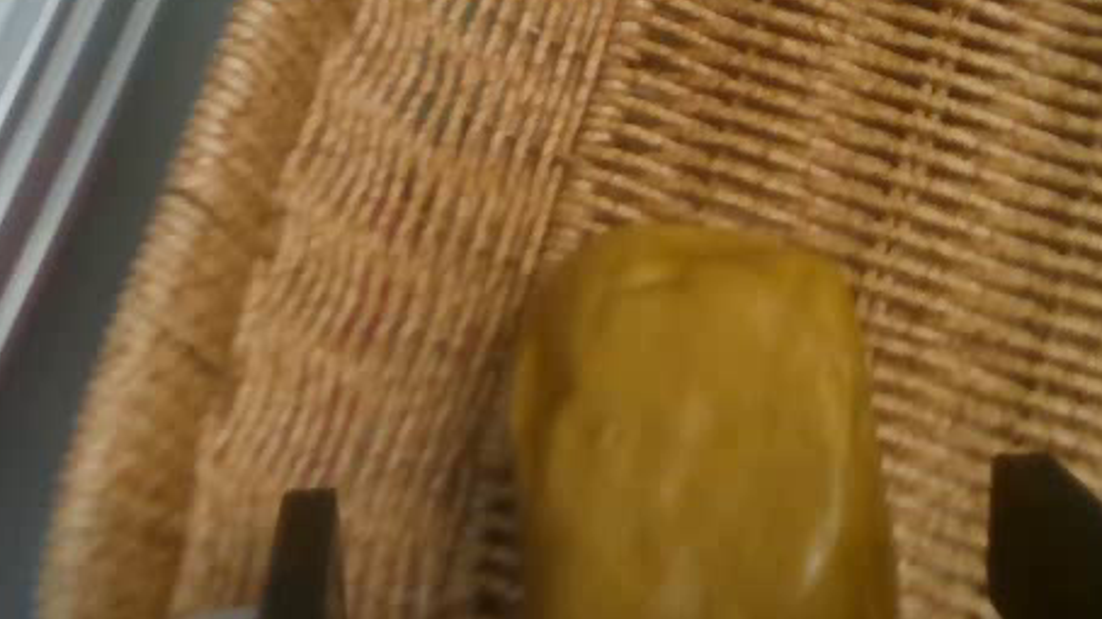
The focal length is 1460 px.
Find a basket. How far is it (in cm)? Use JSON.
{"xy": [413, 129], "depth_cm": 27.0}
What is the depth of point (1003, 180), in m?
0.262
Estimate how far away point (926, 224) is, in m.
0.263
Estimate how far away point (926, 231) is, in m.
0.264
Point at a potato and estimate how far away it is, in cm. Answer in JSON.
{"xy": [705, 479], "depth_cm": 21.6}
